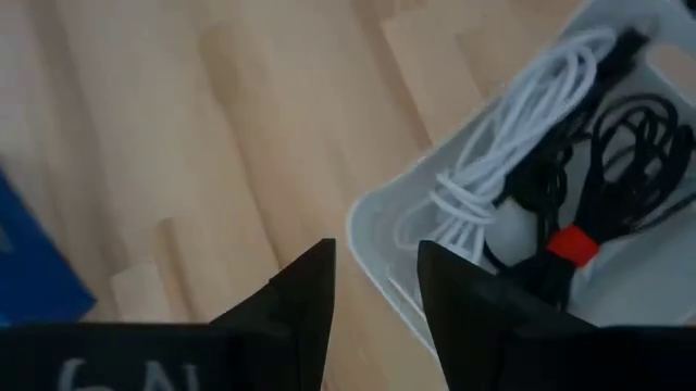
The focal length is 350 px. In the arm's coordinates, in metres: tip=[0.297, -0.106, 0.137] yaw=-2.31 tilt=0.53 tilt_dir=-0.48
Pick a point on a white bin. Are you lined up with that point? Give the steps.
White bin: pixel (638, 292)
Where the gripper would land: (396, 258)
Offset right in the picture ≈ 0.146 m
Offset up in the picture ≈ -0.022 m
Picture right, in the arm's axes = (cos(yaw), sin(yaw)) = (cos(-2.31), sin(-2.31)) = (-0.674, -0.739)
Picture up, in the arm's axes = (-sin(yaw), cos(yaw)) = (0.739, -0.674)
Move = offset right * picture right + offset up * picture up = 0.146 * (-0.674, -0.739) + (-0.022) * (0.739, -0.674) = (-0.115, -0.093) m
New position = tip + move = (0.297, -0.106) + (-0.115, -0.093) = (0.182, -0.199) m
Distance to move = sqrt((-0.115)^2 + (-0.093)^2) = 0.148 m
Lined up (within 0.02 m)? 0.148 >= 0.02, so no
